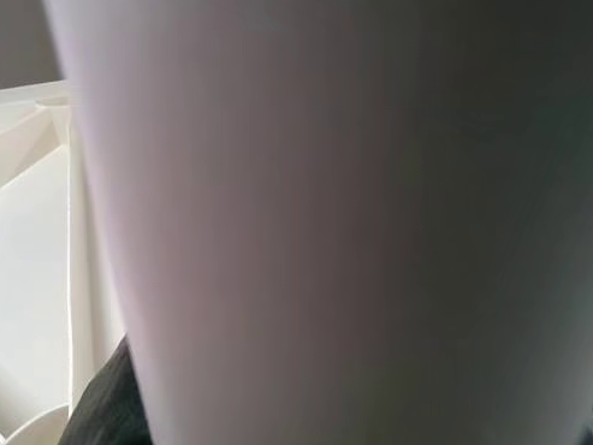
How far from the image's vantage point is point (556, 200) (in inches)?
2.64

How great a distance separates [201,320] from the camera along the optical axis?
6.0 cm

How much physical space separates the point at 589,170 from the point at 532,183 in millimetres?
11

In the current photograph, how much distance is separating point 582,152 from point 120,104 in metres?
0.071

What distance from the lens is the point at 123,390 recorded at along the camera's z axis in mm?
63

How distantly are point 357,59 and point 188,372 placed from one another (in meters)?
0.043

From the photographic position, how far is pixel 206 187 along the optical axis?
0.054m

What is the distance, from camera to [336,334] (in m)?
0.058

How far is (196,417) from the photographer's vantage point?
63mm

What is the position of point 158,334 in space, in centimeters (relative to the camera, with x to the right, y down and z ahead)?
(-1.9, 1.5, 6.4)

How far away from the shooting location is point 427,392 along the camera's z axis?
2.32 inches

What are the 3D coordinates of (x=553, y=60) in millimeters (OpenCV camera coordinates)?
(29, -18, 57)

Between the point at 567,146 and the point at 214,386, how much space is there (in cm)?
5.4

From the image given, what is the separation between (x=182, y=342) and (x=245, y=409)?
12 millimetres

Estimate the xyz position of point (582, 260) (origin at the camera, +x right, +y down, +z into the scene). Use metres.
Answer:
(0.040, 0.005, 0.072)

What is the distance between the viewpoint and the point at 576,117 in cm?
6.4

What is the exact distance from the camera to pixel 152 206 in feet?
0.218
